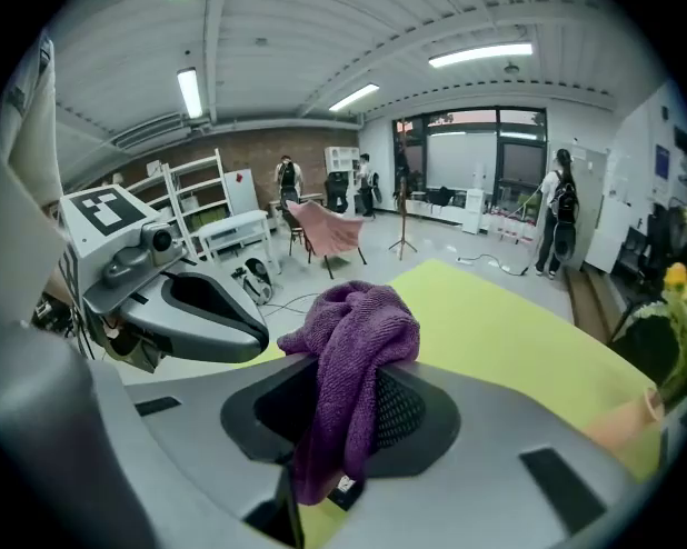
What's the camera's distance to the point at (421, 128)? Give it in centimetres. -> 297.3 centimetres
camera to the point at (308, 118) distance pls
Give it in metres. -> 3.072 metres
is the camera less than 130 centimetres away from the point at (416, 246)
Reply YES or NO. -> NO
